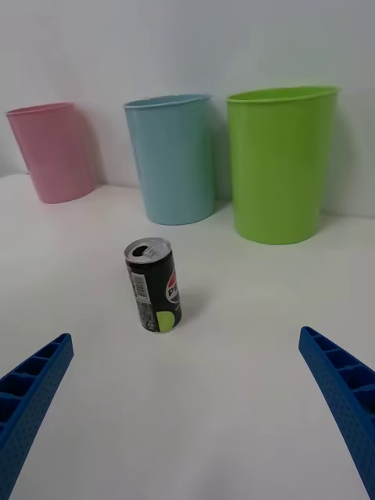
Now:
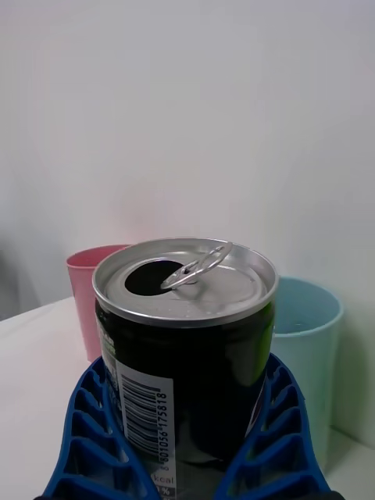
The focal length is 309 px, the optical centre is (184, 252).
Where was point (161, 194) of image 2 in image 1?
[78, 45]
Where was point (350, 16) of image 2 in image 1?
out of view
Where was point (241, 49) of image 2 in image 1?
out of view
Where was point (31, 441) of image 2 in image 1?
[10, 238]
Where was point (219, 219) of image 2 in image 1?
[128, 58]
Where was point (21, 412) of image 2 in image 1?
out of view
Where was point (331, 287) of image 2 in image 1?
[207, 93]
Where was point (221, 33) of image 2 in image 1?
out of view
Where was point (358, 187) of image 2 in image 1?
[215, 9]
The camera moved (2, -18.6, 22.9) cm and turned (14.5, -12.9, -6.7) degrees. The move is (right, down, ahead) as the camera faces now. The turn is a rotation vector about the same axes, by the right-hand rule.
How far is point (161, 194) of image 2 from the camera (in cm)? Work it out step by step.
In image 1: (78, 45)
Lens distortion: too large to triangulate
Depth by eye ≈ 59.7 cm
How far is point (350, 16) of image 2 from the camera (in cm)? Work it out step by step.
In image 1: out of view, so can't triangulate
Depth by eye ≈ 31.4 cm
